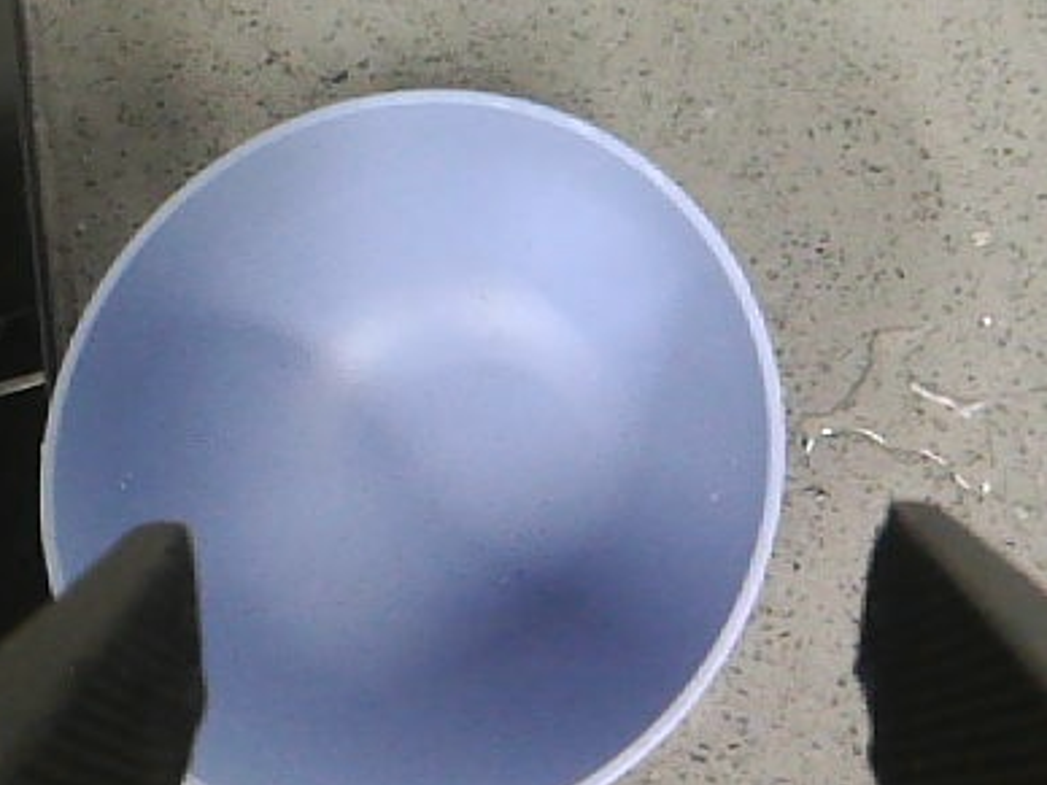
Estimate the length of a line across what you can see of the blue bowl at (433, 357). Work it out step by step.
True size ≈ 15.2 cm
Opposite edges: (223, 161), (625, 771)
Size in the image = √((625 - 223)² + (771 - 161)²) = 731 px
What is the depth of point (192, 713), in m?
0.108
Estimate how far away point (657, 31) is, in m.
0.366
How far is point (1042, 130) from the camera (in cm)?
33.8
